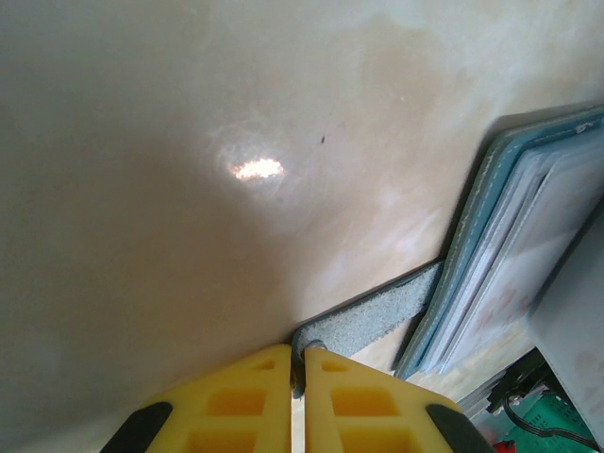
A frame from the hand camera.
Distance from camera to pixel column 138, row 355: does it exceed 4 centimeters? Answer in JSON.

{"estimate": true}

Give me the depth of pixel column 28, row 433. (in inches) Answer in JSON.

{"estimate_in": 2.5}

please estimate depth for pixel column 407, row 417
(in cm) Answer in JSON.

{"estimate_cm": 6.1}

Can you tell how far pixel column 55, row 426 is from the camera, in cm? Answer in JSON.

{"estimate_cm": 6.5}

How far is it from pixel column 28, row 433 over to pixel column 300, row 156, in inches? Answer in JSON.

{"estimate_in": 2.6}

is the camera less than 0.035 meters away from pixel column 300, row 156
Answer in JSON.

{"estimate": false}

